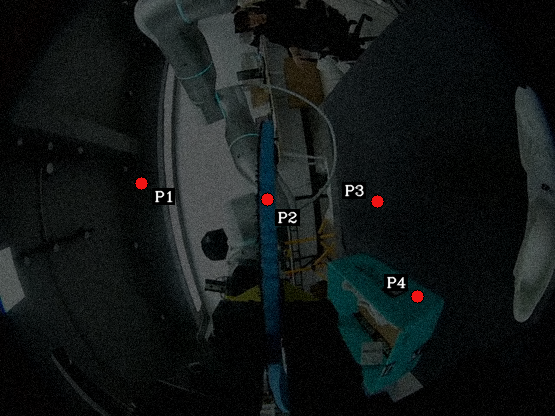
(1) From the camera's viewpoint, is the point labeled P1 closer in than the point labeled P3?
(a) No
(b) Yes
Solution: (a) No
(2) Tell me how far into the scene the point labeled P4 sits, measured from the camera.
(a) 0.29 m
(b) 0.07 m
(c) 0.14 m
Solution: (a) 0.29 m
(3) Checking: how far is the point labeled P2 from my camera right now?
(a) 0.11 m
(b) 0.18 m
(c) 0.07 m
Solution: (c) 0.07 m
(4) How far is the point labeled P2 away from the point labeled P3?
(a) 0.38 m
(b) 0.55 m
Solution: (b) 0.55 m
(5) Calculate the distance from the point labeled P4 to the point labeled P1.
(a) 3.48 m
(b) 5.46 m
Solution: (a) 3.48 m
